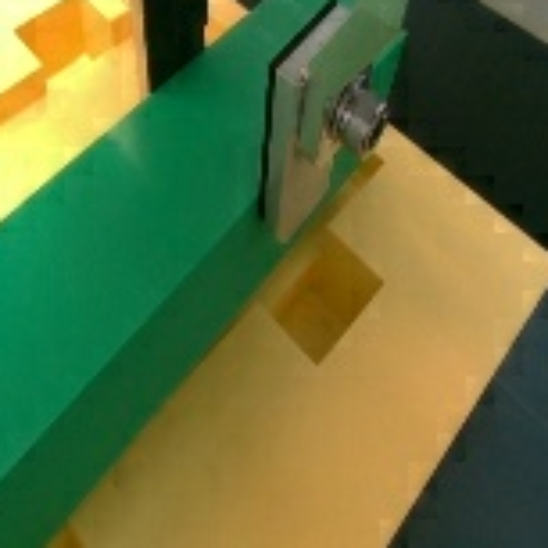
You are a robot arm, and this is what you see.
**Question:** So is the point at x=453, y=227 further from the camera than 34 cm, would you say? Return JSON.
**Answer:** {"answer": false}

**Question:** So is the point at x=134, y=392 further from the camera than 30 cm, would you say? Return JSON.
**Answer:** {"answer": false}

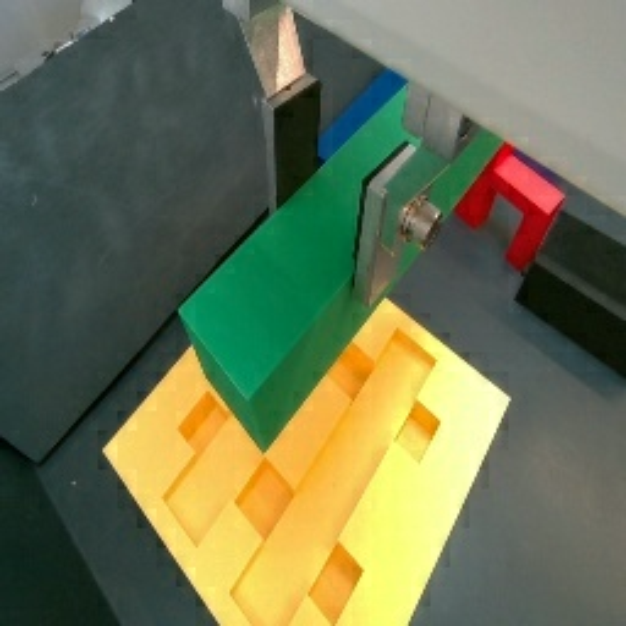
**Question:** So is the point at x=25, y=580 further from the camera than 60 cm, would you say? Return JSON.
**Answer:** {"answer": false}

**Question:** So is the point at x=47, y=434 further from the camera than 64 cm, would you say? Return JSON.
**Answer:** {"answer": false}

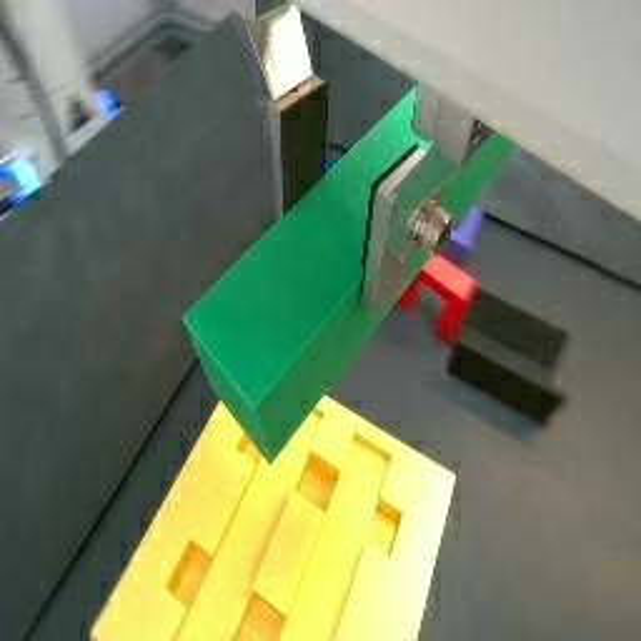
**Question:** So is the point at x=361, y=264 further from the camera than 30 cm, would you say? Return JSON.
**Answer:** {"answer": false}

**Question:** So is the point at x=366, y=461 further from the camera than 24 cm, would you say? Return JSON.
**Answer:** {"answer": true}

